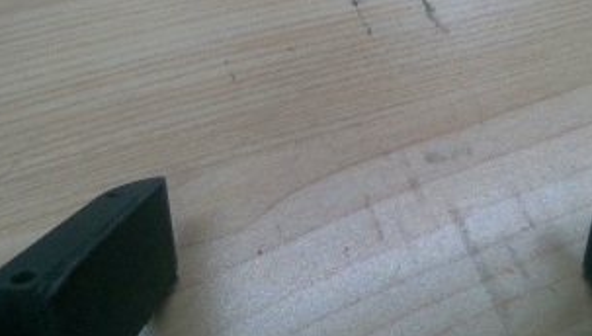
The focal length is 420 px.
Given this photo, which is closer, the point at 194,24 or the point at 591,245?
the point at 591,245

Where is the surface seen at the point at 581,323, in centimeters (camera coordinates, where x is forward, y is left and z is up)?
(8.6, -6.2, -3.4)

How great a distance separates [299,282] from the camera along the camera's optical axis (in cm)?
9.6

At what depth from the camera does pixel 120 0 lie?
0.459 feet

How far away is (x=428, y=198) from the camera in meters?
0.102

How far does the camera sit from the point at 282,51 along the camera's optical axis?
12.5cm

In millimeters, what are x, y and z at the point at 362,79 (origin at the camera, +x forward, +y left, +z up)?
(119, -19, 25)

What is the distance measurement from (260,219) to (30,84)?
0.265ft

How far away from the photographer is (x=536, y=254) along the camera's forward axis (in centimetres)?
9.3

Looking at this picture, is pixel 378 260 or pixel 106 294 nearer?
pixel 106 294

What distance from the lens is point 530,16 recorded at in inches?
4.88

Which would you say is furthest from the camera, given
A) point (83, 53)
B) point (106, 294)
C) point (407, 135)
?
point (83, 53)

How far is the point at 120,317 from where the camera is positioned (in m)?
0.070

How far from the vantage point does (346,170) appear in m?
0.107

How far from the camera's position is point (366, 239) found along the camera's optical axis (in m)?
0.099

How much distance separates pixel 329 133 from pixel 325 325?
48 mm

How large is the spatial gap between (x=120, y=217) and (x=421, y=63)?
3.52 inches

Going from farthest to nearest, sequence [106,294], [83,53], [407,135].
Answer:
[83,53] → [407,135] → [106,294]

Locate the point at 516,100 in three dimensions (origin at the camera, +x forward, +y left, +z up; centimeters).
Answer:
(11.1, -6.1, 1.9)

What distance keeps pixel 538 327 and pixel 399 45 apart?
8.2 cm

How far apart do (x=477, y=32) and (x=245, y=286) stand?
3.87 inches

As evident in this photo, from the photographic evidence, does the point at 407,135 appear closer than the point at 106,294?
No

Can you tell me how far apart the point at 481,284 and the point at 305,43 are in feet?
0.268
